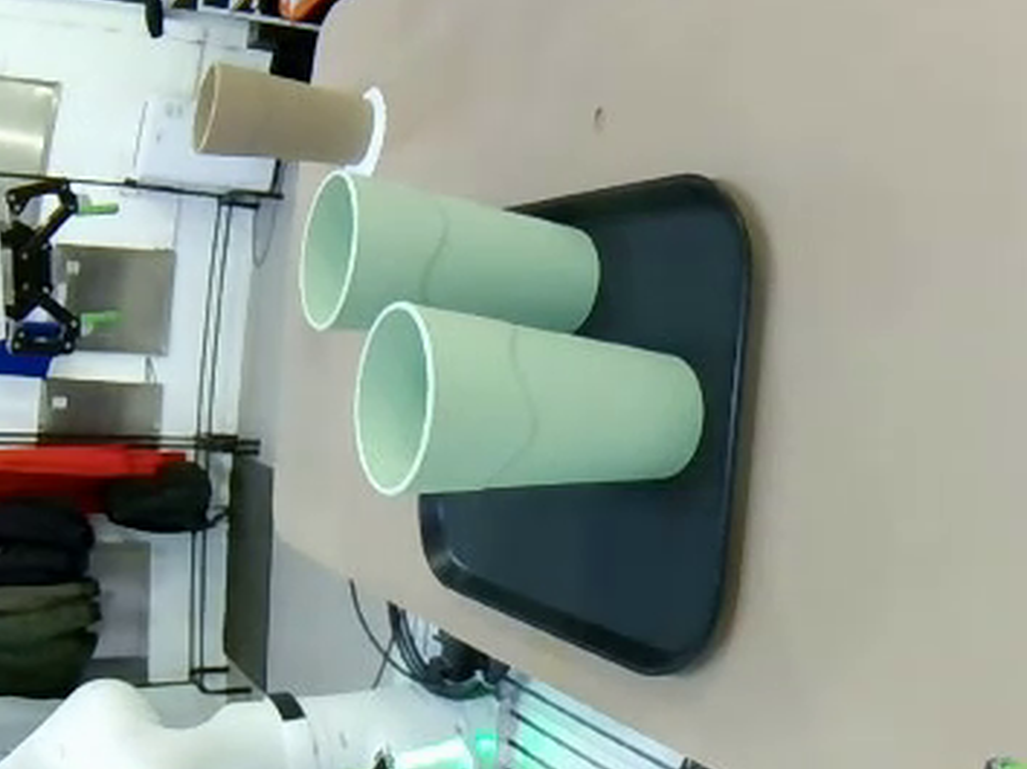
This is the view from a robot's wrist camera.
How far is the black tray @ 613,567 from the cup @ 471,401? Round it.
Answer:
18 cm
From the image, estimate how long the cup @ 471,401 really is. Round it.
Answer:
17 cm
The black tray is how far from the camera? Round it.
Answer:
60 cm
